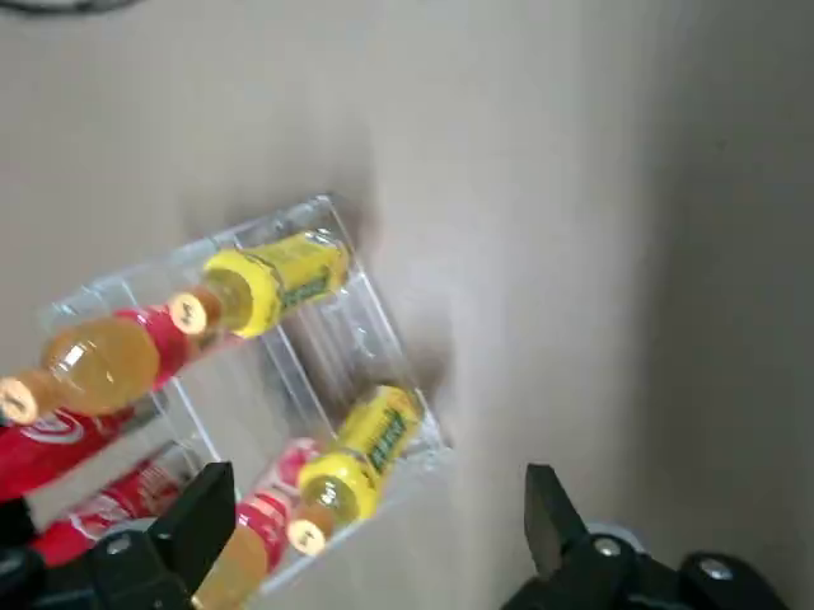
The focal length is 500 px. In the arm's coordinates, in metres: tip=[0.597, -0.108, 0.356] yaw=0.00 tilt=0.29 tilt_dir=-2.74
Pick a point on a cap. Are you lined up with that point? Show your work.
Cap: pixel (29, 394)
Spot straight below the gripper: (501, 281)
Error right in the picture ≈ -0.241 m
Error up in the picture ≈ -0.027 m
Picture right, in the arm's axes = (cos(yaw), sin(yaw)) = (cos(0.00), sin(0.00)) = (1.000, 0.000)
Picture up, in the arm's axes = (-sin(yaw), cos(yaw)) = (0.000, 1.000)
Move = error right × picture right + error up × picture up = -0.241 × (1.000, 0.000) + (-0.027) × (0.000, 1.000) = (-0.241, -0.027) m
Goal = tip + move = (0.597, -0.108) + (-0.241, -0.027) = (0.356, -0.135) m
Distance to move = √((-0.241)² + (-0.027)²) = 0.243 m
Lined up (within 0.02 m)? 0.243 ≥ 0.02, so no
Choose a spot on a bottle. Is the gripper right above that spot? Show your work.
Bottle: pixel (249, 286)
Spot straight below the gripper: (501, 281)
Error right in the picture ≈ -0.167 m
Error up in the picture ≈ 0.019 m
Picture right, in the arm's axes = (cos(yaw), sin(yaw)) = (cos(0.00), sin(0.00)) = (1.000, 0.000)
Picture up, in the arm's axes = (-sin(yaw), cos(yaw)) = (0.000, 1.000)
Move = error right × picture right + error up × picture up = -0.167 × (1.000, 0.000) + 0.019 × (0.000, 1.000) = (-0.167, 0.019) m
Goal = tip + move = (0.597, -0.108) + (-0.167, 0.019) = (0.430, -0.089) m
Distance to move = √((-0.167)² + 0.019²) = 0.168 m
Lined up (within 0.02 m)? 0.168 ≥ 0.02, so no
